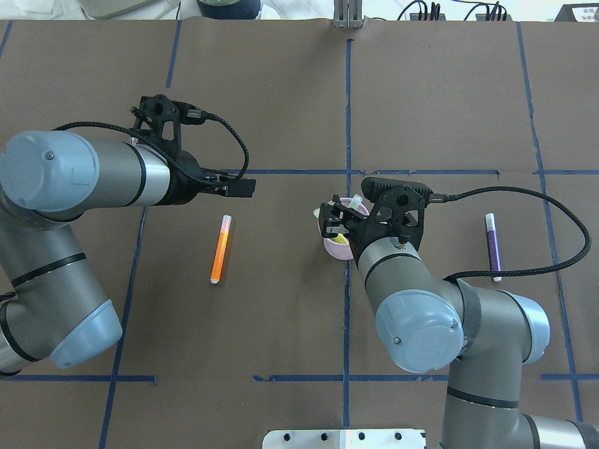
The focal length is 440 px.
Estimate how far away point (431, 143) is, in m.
0.926
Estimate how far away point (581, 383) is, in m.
0.760
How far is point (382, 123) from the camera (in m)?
0.940
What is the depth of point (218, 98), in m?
0.963
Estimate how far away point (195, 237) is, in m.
0.847
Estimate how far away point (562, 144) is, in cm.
92.8
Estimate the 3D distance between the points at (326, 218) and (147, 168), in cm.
22.6
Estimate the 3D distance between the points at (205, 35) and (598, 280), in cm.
99.5
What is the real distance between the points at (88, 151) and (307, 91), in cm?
60.7
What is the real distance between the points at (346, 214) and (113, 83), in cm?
70.3
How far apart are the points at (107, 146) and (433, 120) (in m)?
0.661
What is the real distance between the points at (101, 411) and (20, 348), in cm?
34.4
